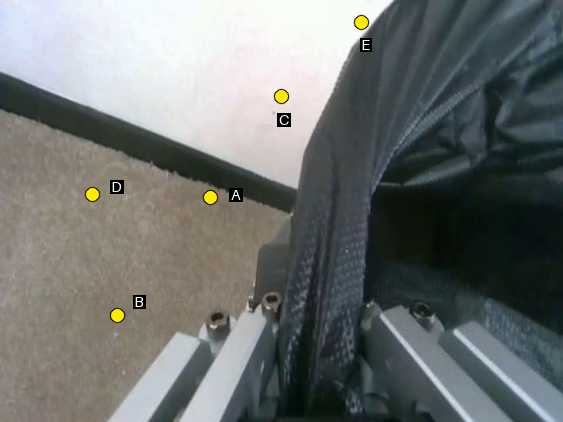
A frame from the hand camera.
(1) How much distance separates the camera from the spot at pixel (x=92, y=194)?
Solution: It's about 44.2 cm away.
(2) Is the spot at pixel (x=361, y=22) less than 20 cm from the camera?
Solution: Nope
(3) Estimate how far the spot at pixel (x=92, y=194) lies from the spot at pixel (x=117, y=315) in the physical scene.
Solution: approx 15.1 cm
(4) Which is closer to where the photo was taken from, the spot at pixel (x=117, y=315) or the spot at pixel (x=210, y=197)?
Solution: The spot at pixel (x=117, y=315) is the nearer one.
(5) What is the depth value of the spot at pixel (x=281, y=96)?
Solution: Estimated at 42.2 cm.
